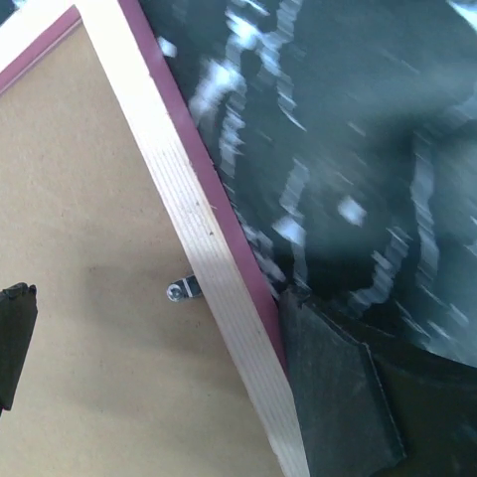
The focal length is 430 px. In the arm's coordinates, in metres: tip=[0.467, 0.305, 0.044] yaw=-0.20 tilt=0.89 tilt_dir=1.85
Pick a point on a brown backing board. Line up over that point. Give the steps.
Brown backing board: pixel (132, 404)
Spot straight below the gripper: (175, 285)
Offset right in the image ~ -0.023 m
Offset up in the image ~ -0.055 m
Image right, in the arm's axes = (cos(yaw), sin(yaw)) = (cos(-0.20), sin(-0.20)) = (0.980, -0.199)
Image up, in the arm's axes = (-sin(yaw), cos(yaw)) = (0.199, 0.980)
Move = offset right * image right + offset up * image up = -0.023 * (0.980, -0.199) + (-0.055) * (0.199, 0.980) = (-0.033, -0.049) m
Goal = tip + move = (0.467, 0.305) + (-0.033, -0.049) = (0.434, 0.256) m
Distance to move = sqrt((-0.033)**2 + (-0.049)**2) = 0.059 m
Already lined up (within 0.02 m)? 0.059 >= 0.02, so no
